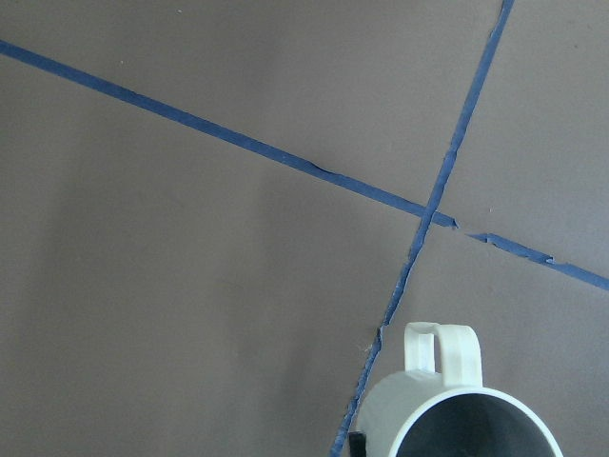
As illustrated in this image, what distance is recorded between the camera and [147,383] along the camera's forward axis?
371 millimetres

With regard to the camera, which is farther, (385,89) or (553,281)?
(553,281)

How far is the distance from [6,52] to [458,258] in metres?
0.406

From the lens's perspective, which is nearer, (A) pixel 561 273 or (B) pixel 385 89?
(B) pixel 385 89

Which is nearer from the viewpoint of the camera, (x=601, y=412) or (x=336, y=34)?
(x=336, y=34)

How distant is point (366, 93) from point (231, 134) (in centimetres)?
11.9

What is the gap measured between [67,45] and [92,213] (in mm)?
134

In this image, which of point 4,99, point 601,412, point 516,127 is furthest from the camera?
point 601,412

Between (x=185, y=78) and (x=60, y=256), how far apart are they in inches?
6.93

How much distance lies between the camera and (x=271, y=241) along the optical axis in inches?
14.72

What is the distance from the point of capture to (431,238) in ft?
1.271

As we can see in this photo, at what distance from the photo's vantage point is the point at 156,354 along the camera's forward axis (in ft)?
1.214

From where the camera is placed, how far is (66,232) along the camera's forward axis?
0.357 m

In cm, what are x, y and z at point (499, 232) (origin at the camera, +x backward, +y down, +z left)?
(-39.3, 0.1, -17.2)

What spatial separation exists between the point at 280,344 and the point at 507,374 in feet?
0.687

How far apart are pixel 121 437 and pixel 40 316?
0.121 m

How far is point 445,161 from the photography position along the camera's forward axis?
0.384 meters

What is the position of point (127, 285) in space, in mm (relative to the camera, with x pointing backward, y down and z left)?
(-364, 44, 146)

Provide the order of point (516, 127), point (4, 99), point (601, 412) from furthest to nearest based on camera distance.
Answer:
point (601, 412)
point (516, 127)
point (4, 99)

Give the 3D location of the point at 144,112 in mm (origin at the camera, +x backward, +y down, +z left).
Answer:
(-357, -95, 130)

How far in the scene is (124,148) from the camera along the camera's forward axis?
35.7 cm

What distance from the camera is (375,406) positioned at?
0.786 feet

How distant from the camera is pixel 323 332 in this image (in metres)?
0.383
